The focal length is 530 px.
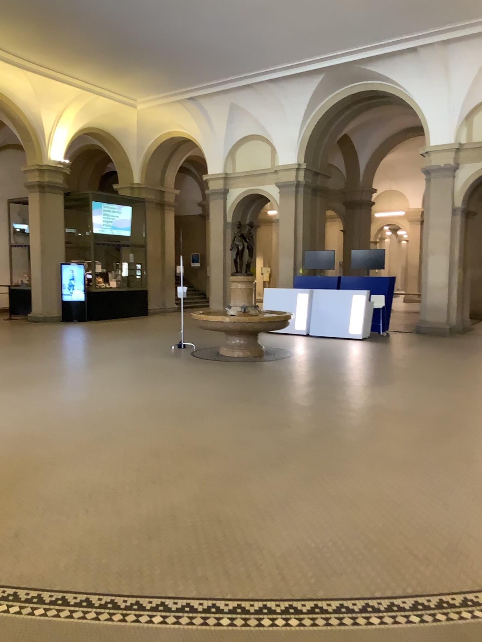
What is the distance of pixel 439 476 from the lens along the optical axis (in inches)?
161

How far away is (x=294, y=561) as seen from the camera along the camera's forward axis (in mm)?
2898

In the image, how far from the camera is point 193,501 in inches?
143

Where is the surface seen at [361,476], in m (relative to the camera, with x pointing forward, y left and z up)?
(4.09, -0.93, -1.25)

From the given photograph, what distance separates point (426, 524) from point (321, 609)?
46.1 inches

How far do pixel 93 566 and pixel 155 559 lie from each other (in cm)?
33

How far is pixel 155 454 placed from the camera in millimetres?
4527

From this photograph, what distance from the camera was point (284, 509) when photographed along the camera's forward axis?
3.53 m

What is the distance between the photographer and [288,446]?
4.75 metres

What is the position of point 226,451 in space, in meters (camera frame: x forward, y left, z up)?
(4.62, 0.12, -1.19)

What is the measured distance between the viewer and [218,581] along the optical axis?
8.89 feet

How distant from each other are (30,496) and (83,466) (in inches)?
23.0

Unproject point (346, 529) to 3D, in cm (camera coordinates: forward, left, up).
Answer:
(327, -65, -132)

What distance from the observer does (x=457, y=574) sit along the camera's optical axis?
278 cm

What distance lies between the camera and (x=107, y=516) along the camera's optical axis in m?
3.40
